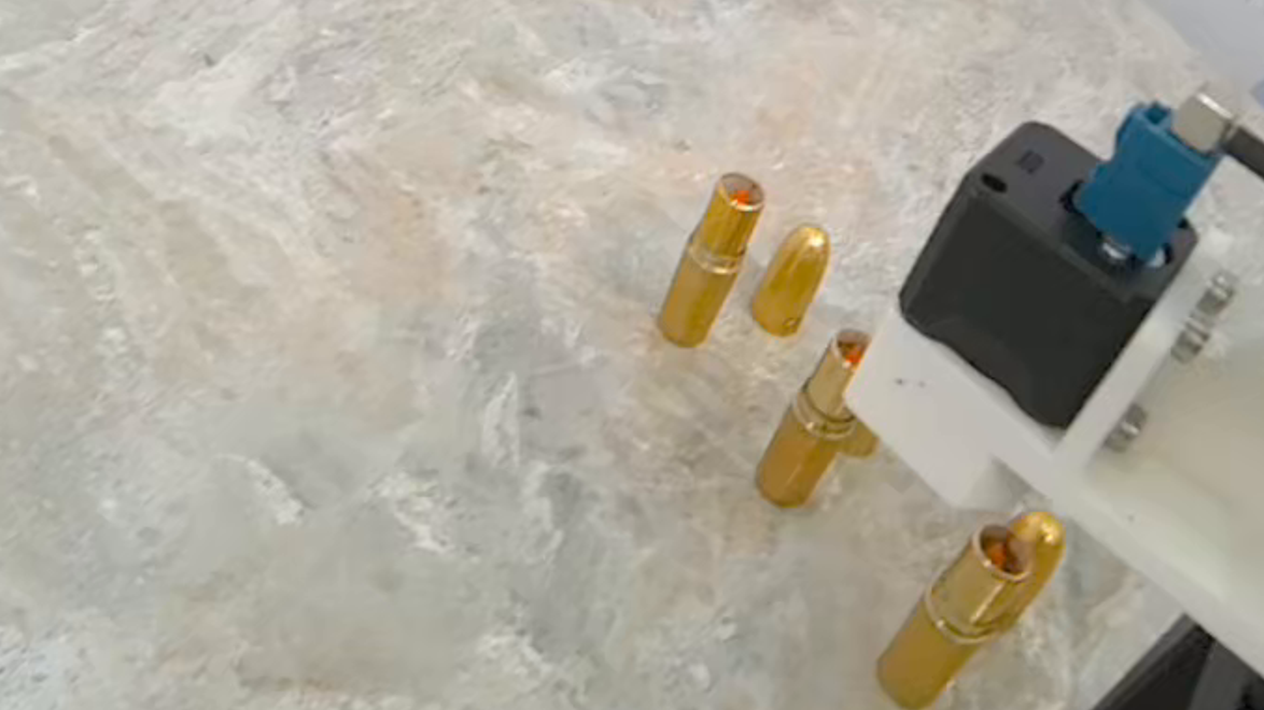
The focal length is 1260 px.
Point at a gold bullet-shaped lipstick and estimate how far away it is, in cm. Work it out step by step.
Location: (712, 256)
Opposite edges: (677, 342), (744, 174)
Size in the image = √((744 − 677)² + (342 − 174)²) = 181 px
True size ≈ 6.0 cm
Distance = focal length × true size / size in the image = 1260 × 6.0 / 181 = 41.8 cm
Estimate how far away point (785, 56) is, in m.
0.581
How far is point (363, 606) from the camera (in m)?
0.323
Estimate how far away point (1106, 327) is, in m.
0.177
